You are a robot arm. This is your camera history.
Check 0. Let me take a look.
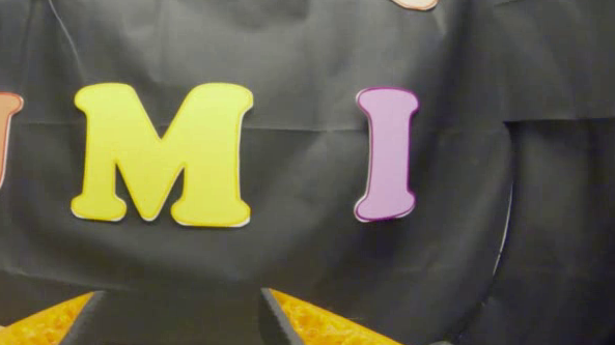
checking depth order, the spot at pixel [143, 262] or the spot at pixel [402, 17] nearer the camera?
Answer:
The spot at pixel [143, 262].
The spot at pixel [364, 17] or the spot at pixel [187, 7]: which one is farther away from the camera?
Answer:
The spot at pixel [364, 17].
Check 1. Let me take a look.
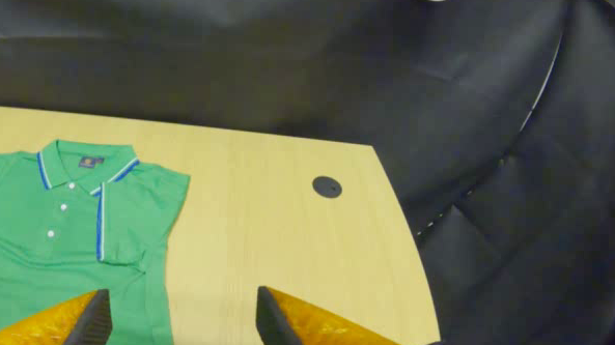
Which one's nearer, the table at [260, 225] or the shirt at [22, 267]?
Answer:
The shirt.
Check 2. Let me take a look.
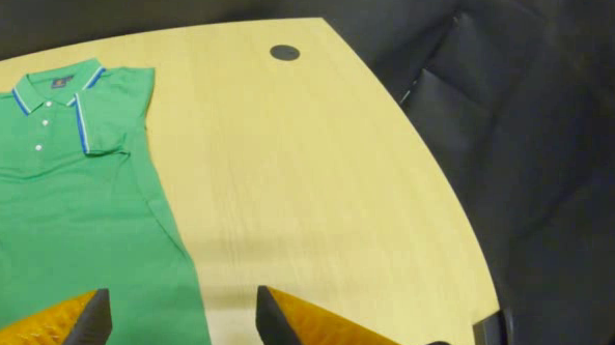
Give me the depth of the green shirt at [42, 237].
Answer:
Approx. 26.6 centimetres.
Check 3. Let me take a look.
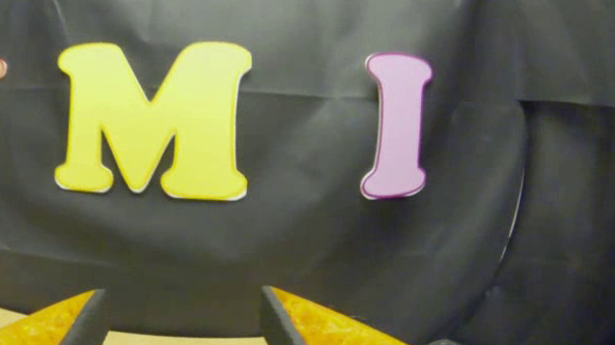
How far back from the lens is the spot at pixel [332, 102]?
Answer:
Approx. 59.9 centimetres.
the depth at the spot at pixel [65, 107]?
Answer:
Approx. 46.3 centimetres.
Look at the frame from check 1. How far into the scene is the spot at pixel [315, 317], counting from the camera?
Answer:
Approx. 12.4 centimetres.
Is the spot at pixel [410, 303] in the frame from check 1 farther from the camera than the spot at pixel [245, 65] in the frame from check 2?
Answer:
No.
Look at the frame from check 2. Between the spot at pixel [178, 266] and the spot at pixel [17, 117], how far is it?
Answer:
Approx. 40.3 centimetres.
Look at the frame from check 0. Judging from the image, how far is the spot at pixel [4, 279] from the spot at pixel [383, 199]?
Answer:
Approx. 82.8 centimetres.
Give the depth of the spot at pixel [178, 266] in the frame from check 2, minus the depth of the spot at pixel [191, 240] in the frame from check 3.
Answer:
-25.0 centimetres.
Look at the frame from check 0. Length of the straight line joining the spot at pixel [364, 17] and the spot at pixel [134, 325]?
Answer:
Approx. 97.0 centimetres.
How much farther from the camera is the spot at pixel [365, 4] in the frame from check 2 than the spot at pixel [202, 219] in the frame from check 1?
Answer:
21.7 centimetres.
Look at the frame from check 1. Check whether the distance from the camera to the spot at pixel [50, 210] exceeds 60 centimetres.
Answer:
No.
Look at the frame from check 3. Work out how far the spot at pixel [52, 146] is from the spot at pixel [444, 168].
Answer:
Approx. 78.1 centimetres.
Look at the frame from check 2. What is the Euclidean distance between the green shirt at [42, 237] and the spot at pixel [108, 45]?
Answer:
Approx. 47.7 centimetres.
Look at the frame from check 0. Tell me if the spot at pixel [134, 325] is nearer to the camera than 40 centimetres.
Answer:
No.
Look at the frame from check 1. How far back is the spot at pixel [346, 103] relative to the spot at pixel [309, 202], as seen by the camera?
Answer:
Approx. 11.2 centimetres.
